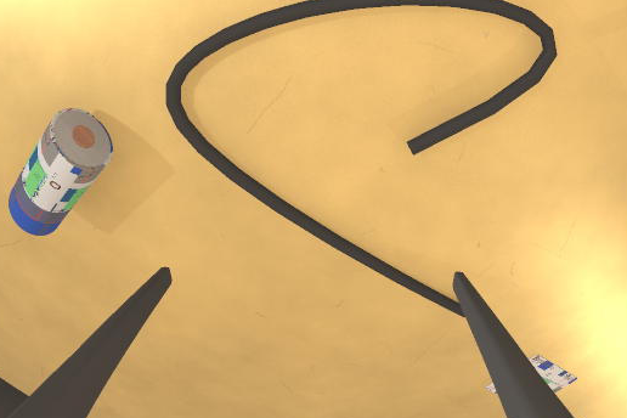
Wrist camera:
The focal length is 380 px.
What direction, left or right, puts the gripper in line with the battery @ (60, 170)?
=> left
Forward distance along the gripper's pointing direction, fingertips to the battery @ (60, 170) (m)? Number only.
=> 0.033
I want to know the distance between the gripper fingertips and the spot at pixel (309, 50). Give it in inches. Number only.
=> 3.4
